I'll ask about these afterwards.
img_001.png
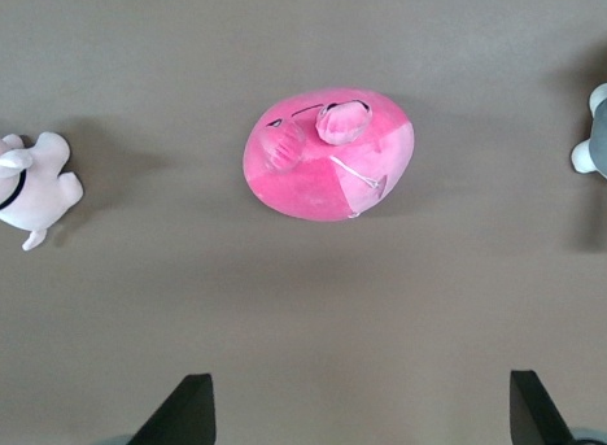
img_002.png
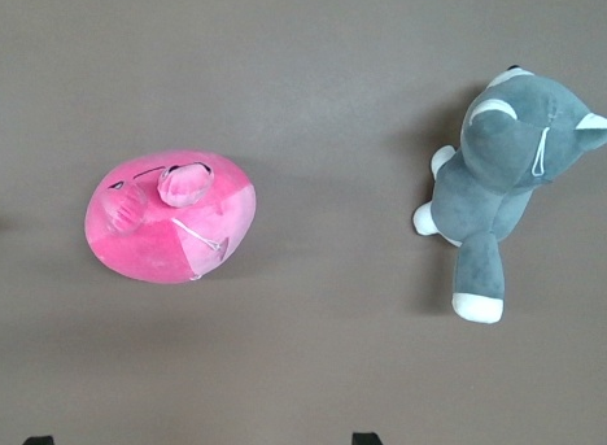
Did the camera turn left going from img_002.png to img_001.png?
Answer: yes
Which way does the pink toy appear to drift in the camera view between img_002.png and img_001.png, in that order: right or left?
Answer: right
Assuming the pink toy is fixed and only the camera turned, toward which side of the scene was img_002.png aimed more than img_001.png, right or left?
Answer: right
